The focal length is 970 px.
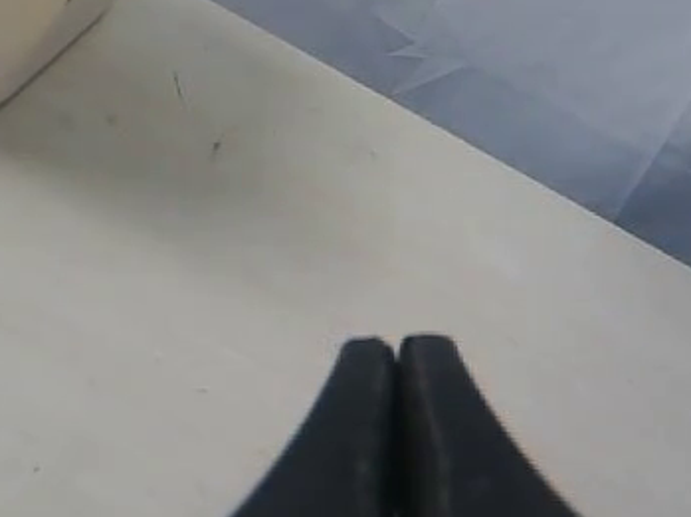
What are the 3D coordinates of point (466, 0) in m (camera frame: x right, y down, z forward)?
(0.099, -0.211, 0.781)

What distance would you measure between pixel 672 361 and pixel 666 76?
29.7cm

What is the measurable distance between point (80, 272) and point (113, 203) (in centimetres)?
5.3

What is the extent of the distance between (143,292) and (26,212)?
2.38 inches

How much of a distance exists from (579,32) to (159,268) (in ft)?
1.561

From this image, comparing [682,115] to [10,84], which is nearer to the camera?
[10,84]

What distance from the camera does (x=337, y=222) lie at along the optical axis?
52.7 cm

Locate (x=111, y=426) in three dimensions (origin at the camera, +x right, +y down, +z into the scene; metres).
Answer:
(-0.082, 0.058, 0.359)

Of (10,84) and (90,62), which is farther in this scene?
(90,62)

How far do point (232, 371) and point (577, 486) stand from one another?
16.7cm

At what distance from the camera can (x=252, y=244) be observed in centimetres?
47.7

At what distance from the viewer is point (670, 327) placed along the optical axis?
0.612m

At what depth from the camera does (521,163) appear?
0.841 m

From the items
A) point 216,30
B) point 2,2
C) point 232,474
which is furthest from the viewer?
point 216,30

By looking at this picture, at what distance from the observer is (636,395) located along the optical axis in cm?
53.4

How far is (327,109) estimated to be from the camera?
0.620m

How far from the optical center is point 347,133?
61.0 centimetres

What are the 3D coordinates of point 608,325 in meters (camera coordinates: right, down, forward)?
(0.155, 0.039, 0.577)

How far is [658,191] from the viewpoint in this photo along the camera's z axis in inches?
32.71

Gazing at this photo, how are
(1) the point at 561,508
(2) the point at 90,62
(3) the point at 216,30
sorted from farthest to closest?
(3) the point at 216,30 → (2) the point at 90,62 → (1) the point at 561,508

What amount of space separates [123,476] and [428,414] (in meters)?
0.268

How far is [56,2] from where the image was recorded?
0.430 m

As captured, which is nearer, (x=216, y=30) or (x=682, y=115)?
(x=216, y=30)
